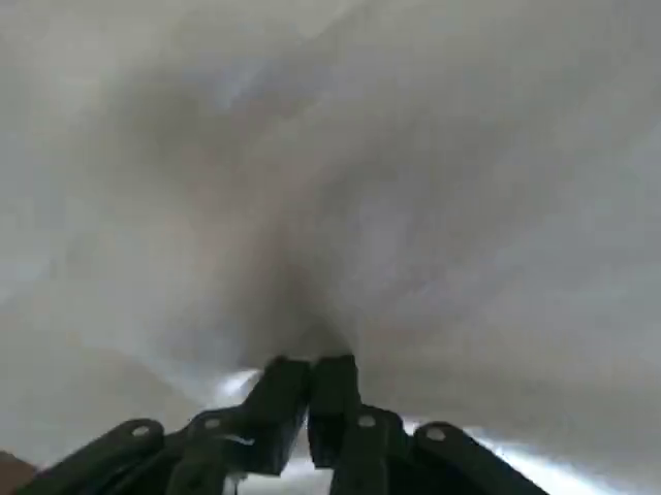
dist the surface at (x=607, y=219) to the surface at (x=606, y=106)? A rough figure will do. ~36 millimeters
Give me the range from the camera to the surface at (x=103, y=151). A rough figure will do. It's about 118 millimeters away.
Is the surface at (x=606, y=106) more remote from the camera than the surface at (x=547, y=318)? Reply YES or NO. NO
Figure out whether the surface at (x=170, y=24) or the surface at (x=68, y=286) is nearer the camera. The surface at (x=170, y=24), it seems.
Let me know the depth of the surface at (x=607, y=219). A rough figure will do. It's 126 millimeters away.
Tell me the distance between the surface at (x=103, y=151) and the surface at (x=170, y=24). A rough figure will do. Roughly 42 millimeters in a straight line.
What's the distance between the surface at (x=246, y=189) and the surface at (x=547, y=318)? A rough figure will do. Best guess: 113 millimeters.
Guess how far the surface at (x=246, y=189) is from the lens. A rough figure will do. Around 123 millimeters.
